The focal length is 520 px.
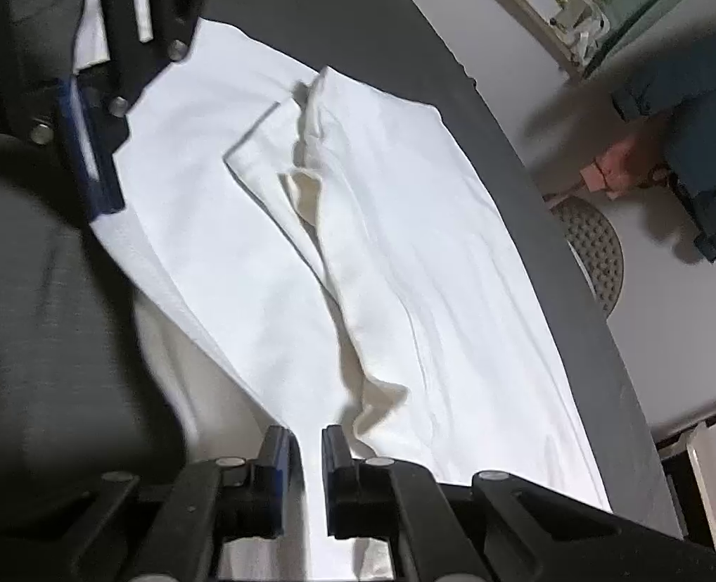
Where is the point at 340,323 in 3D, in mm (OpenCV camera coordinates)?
(-8, 15, 243)

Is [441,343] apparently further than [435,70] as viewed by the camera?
No

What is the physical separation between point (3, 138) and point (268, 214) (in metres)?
0.129

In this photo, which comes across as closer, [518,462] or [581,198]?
[518,462]

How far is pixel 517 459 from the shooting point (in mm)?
286

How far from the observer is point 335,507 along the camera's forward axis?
93mm

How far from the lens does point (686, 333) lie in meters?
1.401

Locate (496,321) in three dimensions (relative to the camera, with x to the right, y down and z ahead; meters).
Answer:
(0.095, 0.020, 0.350)

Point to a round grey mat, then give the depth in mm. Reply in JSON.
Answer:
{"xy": [594, 249], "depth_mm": 1587}

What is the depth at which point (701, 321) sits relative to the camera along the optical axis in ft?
4.485

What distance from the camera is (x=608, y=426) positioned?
0.426 metres

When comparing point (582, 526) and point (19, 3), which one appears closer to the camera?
point (582, 526)

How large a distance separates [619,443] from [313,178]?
1.194 ft

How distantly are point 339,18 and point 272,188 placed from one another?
1.037 feet

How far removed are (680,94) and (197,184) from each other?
118.8 cm

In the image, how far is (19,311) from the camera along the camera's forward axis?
15.4 cm

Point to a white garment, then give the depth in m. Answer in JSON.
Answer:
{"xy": [369, 222], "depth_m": 0.299}

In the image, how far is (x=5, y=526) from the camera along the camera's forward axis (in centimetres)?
6.1

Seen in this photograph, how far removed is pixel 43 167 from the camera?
18.4 centimetres
